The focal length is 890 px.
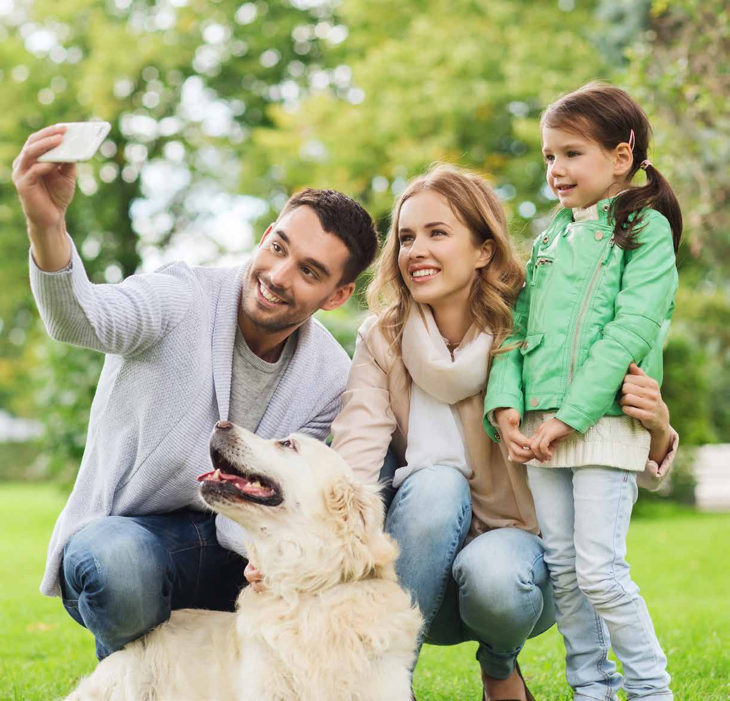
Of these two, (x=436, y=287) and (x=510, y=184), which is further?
(x=510, y=184)

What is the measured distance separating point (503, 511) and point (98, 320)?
159 centimetres

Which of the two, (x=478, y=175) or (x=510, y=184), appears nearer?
(x=478, y=175)

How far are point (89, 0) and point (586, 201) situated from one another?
17.1 metres

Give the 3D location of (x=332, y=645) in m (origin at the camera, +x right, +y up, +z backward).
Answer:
(-0.10, -0.89, -2.68)

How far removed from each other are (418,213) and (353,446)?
880 millimetres

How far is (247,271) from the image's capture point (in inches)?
133

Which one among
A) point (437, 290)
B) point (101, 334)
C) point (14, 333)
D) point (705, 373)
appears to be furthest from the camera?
point (14, 333)

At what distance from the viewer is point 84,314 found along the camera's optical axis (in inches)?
99.9

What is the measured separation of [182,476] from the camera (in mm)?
3129

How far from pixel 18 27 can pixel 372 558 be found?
63.4ft

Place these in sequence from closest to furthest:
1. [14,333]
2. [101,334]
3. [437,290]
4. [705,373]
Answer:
1. [101,334]
2. [437,290]
3. [705,373]
4. [14,333]

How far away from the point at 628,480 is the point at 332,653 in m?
1.08

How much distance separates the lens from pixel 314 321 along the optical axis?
360 centimetres

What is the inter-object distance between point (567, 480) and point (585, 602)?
408 mm

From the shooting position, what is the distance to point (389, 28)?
16.6 m

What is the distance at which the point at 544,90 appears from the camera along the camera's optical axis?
511 inches

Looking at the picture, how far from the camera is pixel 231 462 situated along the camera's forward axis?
2.79m

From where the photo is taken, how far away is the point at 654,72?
9352mm

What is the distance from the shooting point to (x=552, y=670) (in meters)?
3.98

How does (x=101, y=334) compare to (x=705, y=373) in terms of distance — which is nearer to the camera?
(x=101, y=334)

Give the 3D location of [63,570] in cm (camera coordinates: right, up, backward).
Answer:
(-103, -76, -304)

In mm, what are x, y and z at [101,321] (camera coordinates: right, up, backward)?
(-790, 86, -2660)
